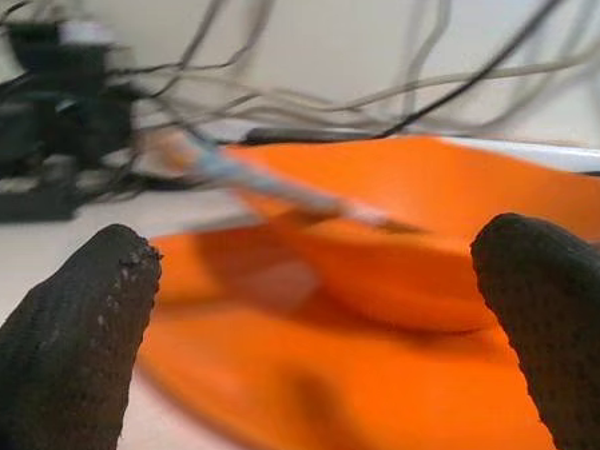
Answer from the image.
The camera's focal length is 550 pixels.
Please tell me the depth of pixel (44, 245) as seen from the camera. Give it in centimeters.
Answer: Somewhere near 32.7 cm.
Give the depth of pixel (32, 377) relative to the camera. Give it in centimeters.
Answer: 5.9 cm, roughly.
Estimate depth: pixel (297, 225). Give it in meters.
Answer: The depth is 0.193 m.
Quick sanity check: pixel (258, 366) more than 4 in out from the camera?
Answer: yes
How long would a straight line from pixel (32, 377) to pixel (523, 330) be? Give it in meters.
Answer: I'd say 0.074 m.
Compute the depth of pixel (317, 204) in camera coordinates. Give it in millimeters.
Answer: It's about 185 mm away.
